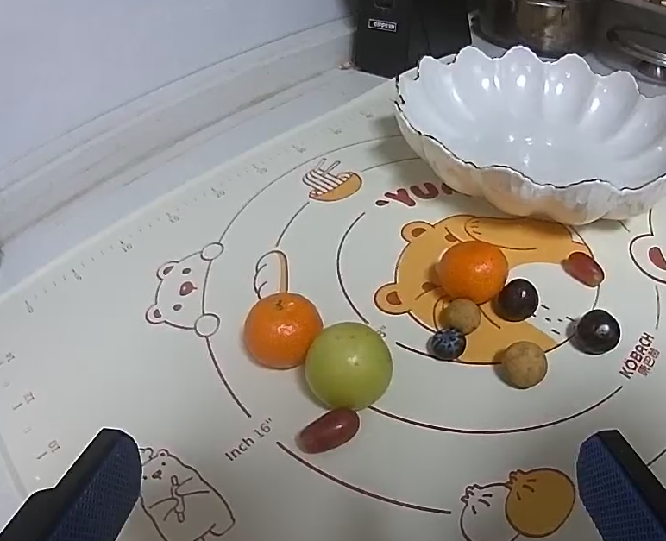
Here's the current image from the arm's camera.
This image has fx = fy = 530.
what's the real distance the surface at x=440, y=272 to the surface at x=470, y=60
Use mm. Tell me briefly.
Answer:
About 303 millimeters, straight-line.
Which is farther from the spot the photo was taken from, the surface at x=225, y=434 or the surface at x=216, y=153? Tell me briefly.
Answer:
Farther: the surface at x=216, y=153
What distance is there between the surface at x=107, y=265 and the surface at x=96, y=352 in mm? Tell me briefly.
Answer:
roughly 94 millimeters
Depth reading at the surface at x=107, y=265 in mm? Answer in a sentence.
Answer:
The depth is 414 millimeters.
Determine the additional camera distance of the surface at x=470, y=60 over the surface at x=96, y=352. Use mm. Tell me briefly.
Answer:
About 183 millimeters further away.
